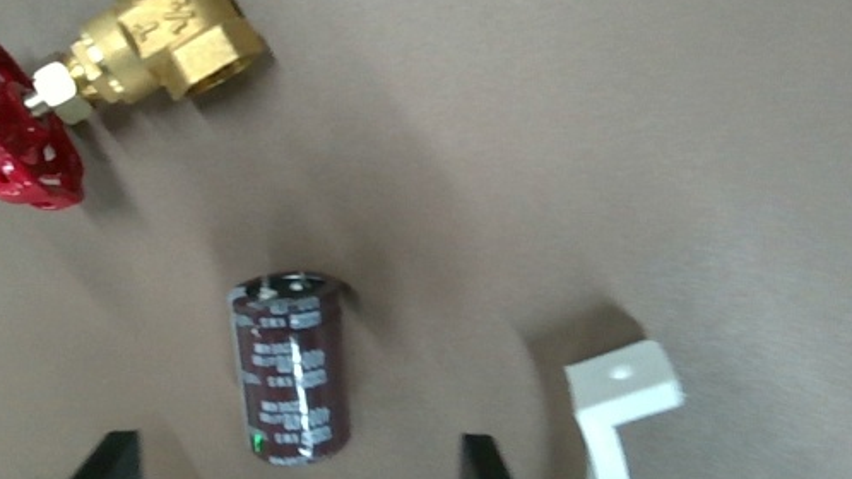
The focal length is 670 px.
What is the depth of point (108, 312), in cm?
20.6
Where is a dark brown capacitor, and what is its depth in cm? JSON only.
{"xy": [289, 370], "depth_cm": 17.4}
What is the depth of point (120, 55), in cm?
16.0
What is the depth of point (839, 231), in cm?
16.9
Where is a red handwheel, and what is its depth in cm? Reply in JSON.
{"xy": [0, 118], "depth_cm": 15.6}
